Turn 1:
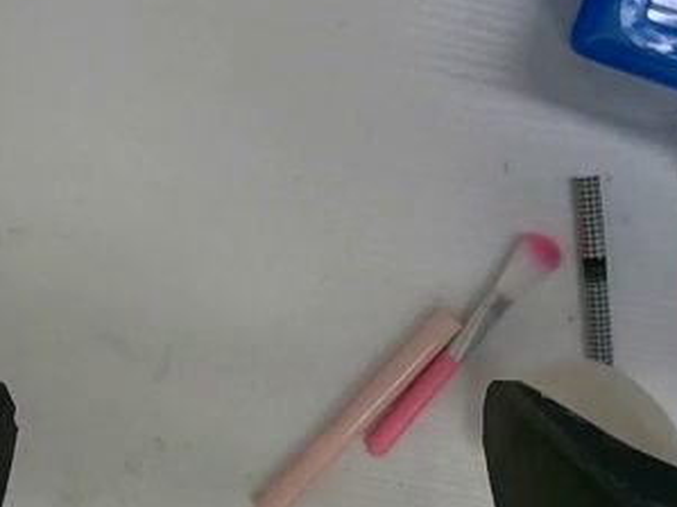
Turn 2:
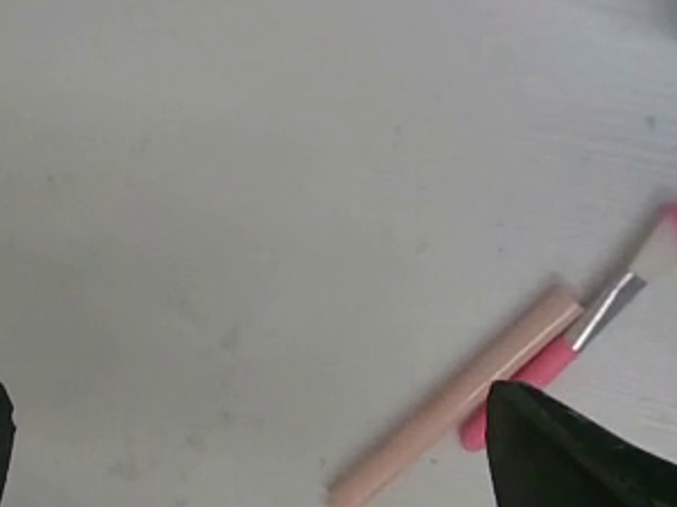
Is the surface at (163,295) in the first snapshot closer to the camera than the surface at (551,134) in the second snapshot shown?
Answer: no
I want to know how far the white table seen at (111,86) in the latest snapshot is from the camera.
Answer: 34.1 centimeters
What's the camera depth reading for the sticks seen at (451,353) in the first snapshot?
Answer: 39.3 centimeters
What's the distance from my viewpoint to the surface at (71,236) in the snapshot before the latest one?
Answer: 39.2 centimeters
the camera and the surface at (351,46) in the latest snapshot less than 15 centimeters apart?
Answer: no
